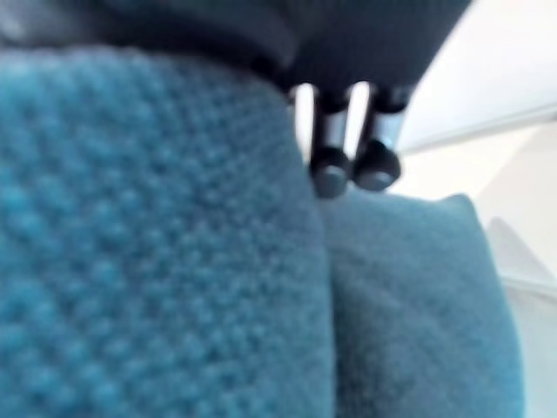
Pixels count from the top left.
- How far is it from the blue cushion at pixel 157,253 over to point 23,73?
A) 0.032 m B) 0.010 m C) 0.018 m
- A
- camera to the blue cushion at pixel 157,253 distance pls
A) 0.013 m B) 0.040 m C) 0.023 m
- B
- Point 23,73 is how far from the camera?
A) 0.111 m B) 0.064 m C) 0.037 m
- C
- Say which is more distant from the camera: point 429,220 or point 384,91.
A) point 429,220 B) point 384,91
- A
